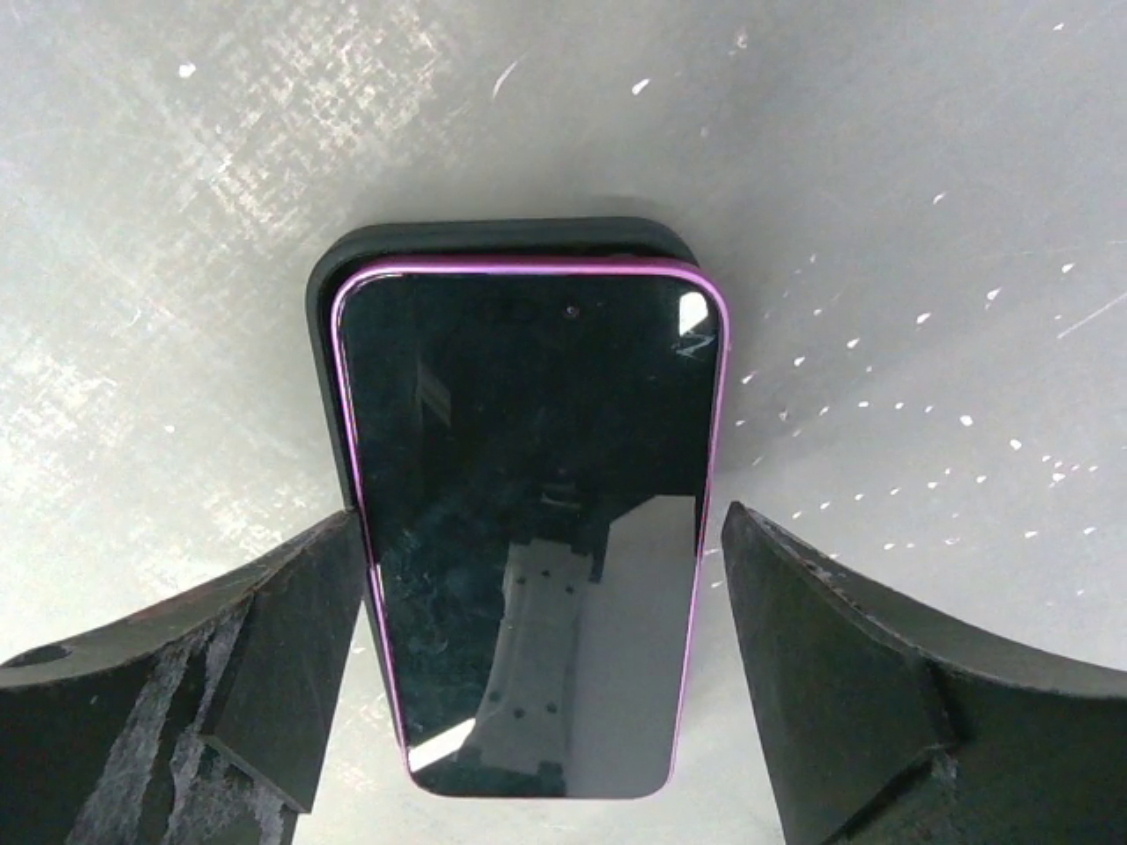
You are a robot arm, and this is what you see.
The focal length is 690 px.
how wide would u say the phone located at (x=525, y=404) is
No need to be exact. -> 0.07 m.
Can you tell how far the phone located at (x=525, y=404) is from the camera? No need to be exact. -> 0.13 m.
